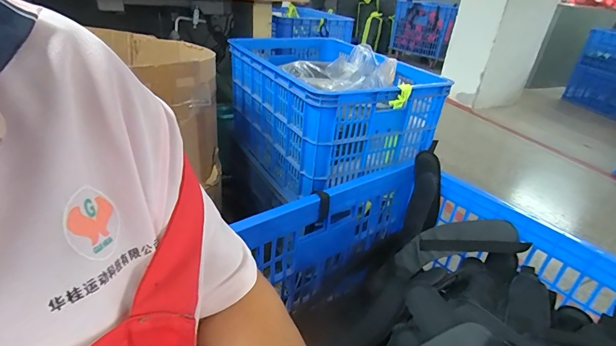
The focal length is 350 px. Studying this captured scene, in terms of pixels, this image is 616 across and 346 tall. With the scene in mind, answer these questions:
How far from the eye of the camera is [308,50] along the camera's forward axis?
4.077ft

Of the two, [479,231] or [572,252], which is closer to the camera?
[572,252]

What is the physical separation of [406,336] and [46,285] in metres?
0.632

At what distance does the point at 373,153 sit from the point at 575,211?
1339 mm

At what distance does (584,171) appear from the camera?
1785 millimetres

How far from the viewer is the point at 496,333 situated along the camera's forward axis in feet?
1.960

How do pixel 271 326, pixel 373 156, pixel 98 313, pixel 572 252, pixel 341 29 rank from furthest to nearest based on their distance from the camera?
pixel 341 29 > pixel 373 156 > pixel 572 252 > pixel 271 326 > pixel 98 313

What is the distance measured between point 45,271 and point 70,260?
1.0 cm

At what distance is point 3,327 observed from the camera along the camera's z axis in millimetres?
149

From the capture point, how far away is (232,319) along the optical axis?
1.027 feet

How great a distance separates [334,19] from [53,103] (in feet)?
5.515

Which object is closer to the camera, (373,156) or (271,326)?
(271,326)

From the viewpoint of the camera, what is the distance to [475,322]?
24.38 inches

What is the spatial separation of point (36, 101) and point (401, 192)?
0.843 meters

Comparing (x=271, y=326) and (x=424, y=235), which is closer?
(x=271, y=326)

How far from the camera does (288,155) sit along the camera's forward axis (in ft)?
2.914

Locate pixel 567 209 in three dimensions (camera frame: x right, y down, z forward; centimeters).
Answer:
(120.4, 16.8, 164.2)

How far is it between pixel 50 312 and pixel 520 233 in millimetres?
786

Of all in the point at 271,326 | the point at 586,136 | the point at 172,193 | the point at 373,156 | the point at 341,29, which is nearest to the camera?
the point at 172,193

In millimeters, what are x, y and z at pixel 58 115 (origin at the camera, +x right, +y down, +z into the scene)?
(-125, -29, 177)

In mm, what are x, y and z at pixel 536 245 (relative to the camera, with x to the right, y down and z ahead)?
(454, 144, 704)

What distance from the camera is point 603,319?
63.8 cm

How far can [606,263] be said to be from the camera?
62.5cm
